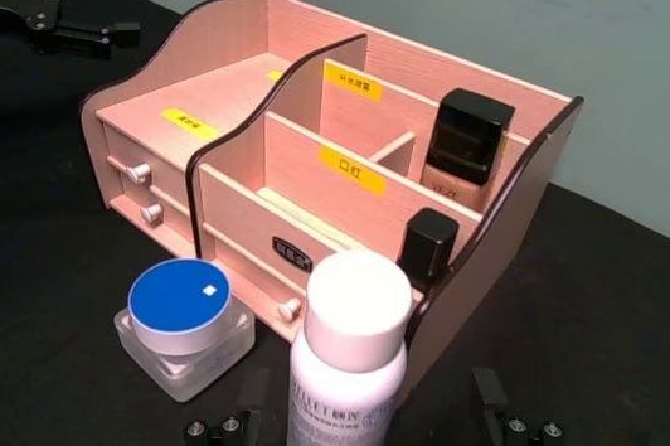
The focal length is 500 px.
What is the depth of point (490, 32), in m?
0.470
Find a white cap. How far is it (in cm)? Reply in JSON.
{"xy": [359, 292], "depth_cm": 16.2}
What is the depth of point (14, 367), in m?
0.282
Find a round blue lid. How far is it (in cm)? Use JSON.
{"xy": [180, 295], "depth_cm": 26.6}
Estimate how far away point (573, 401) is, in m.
0.299
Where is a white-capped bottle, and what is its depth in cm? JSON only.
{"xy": [348, 349], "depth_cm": 15.8}
